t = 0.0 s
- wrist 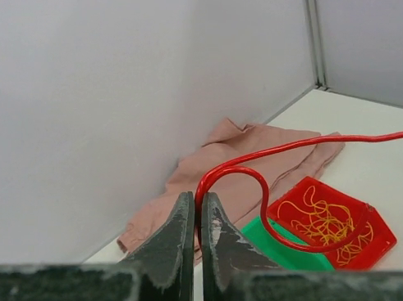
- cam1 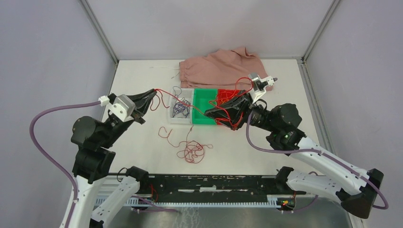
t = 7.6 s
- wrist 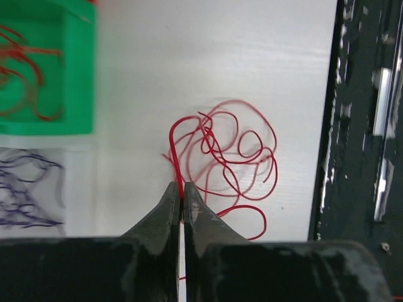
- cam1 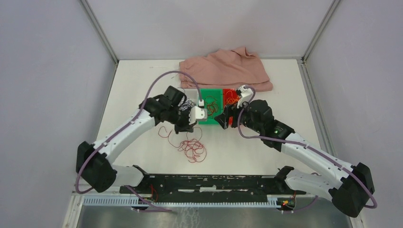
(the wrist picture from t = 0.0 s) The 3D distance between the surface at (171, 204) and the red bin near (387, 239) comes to 430 mm.
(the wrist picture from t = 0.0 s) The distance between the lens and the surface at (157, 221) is 748 mm.
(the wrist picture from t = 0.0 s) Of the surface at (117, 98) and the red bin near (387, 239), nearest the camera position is the red bin near (387, 239).
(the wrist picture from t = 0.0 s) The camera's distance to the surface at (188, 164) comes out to 862 mm.
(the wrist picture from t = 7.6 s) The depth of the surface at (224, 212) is 307 mm.
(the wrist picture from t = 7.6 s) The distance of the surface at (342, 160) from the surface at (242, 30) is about 179 mm.
